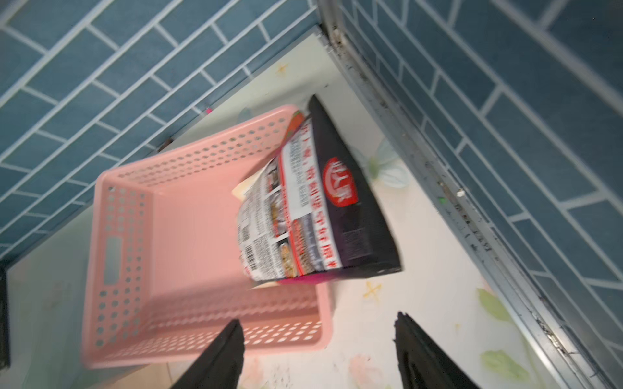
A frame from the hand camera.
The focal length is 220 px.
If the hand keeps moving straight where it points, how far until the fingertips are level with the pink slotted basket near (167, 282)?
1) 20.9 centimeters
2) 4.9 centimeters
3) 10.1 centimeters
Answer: 1) 20.9 centimeters
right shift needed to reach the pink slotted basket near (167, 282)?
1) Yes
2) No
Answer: 2) No
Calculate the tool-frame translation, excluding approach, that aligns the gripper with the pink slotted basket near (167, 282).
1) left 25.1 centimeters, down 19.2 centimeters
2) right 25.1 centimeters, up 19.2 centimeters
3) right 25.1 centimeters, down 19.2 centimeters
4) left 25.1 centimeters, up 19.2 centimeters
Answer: 1) left 25.1 centimeters, down 19.2 centimeters
